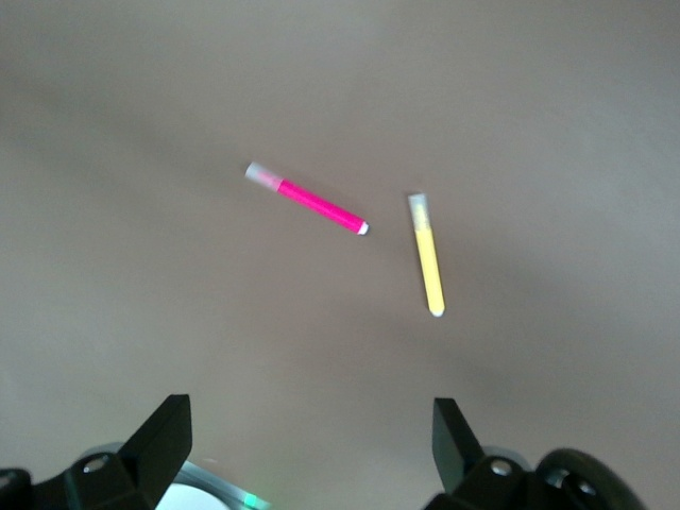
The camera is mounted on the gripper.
Q1. Viewing this photo the right way up, on which side of the magenta pen at (256, 172) does the yellow pen at (417, 201) appear: left or right?
a: right
b: left
A1. a

Q2. Suppose the image were accidentally flipped horizontally. Would the yellow pen at (417, 201) then show up to the left or right of the magenta pen at (256, 172)?
a: left
b: right
A2. a

